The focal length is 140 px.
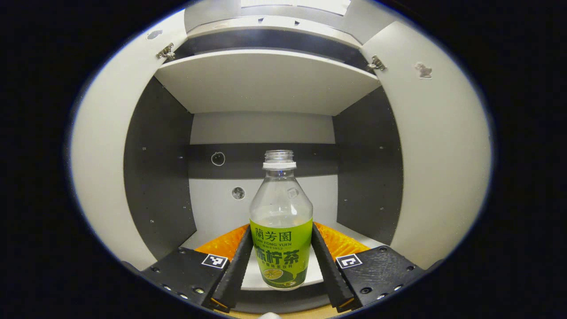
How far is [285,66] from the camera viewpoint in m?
0.206

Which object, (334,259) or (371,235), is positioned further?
(371,235)

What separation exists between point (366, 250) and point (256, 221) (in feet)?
0.317

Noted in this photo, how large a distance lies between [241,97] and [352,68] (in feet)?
0.881

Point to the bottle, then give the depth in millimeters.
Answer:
(281, 221), 106 millimeters

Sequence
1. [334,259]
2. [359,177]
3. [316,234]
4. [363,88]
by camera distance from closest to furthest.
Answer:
[334,259] < [316,234] < [363,88] < [359,177]

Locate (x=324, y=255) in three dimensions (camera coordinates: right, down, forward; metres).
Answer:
(0.031, 0.081, 0.082)

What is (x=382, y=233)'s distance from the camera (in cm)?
22.1

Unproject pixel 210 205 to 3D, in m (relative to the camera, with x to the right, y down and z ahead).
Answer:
(-0.201, 0.138, 0.339)

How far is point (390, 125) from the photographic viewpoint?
0.723 feet

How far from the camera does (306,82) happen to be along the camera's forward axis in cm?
25.8

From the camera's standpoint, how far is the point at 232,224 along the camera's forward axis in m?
0.347

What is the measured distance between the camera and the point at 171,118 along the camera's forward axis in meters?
0.243

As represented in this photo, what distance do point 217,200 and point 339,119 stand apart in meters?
0.460

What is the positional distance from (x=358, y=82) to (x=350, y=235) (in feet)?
1.456

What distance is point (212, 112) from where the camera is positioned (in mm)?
366

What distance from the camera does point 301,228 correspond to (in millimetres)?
108

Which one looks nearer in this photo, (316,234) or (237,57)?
(316,234)
